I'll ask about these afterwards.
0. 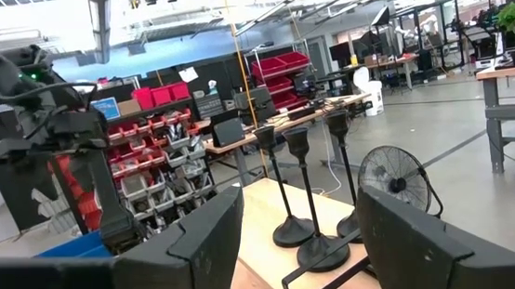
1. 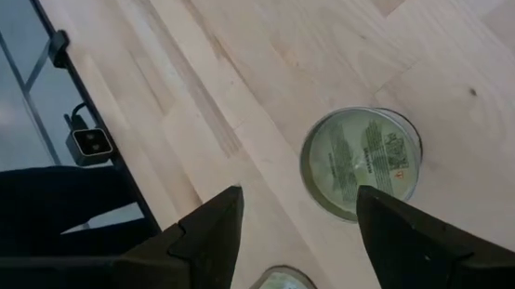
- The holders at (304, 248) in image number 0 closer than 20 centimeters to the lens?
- No
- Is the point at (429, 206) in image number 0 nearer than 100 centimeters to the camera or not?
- No
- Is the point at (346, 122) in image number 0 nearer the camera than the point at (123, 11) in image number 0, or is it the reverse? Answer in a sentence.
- It looks like the point at (346, 122) in image number 0 is nearer.
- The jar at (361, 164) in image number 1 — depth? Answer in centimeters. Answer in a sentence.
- The camera is 21 centimeters from the jar at (361, 164) in image number 1.
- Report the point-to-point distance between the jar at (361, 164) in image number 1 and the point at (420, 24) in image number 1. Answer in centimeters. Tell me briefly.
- Approximately 13 centimeters.
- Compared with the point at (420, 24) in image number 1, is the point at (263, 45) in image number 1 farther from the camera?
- Yes
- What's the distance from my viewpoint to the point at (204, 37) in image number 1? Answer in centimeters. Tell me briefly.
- About 35 centimeters from the camera.
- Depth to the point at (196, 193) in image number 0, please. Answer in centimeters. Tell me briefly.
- About 243 centimeters.
